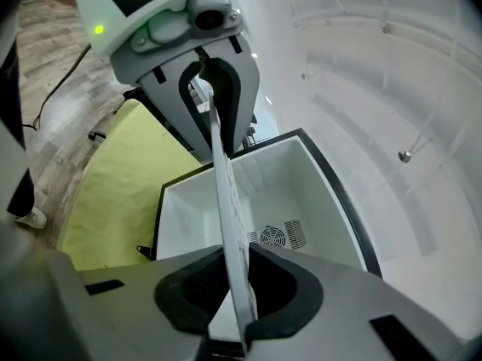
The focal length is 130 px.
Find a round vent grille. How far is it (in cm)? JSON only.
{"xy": [272, 237], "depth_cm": 38.4}
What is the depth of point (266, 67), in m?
3.187
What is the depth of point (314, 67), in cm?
241.9
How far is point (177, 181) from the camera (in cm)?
37.2
